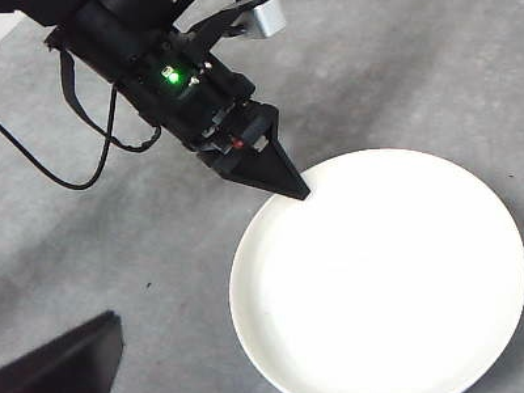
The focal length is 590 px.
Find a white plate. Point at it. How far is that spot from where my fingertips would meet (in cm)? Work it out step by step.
Where the fingertips would meet: at (342, 328), depth ≈ 12.3 cm
White plate: at (377, 287), depth ≈ 43.5 cm
Ahead = object depth - fingertip depth = 43.5 - 12.3 = 31.2 cm
Right of the fingertips ≈ 2.8 cm
Down from the fingertips ≈ 4.5 cm
Total distance = √(ahead² + right² + down²) = √(31.2² + 2.8² + 4.5²) = 31.6 cm
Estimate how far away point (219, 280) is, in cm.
48.1
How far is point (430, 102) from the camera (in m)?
0.54
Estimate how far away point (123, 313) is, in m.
0.49
